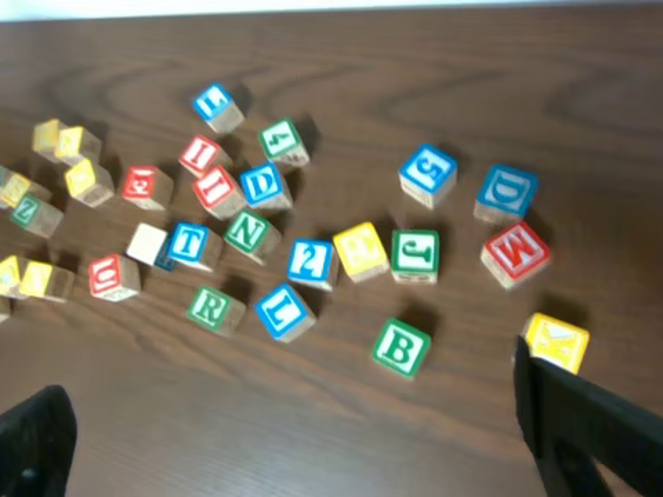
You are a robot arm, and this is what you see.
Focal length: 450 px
If the gripper visits the yellow block located at <555, 338> and then comes home, is the outward part of the trip rightward as seen from the wrist camera? -> yes
Compared with the spot now at the image centre, does the cube located at <216, 311> slip out of the picture later or earlier when the camera turns right? -> earlier
If the cube located at <216, 311> slid sideways at a constant speed, which way, right or left, would get it out of the photo later? -> right
Would cropping away the right half of this picture keep the yellow block located at <555, 338> in view? -> no
